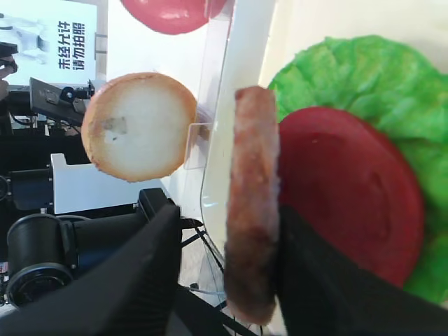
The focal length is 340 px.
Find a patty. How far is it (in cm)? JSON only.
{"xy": [252, 203], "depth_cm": 10.5}
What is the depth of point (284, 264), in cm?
10.1
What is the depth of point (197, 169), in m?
0.332
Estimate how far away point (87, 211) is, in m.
0.965
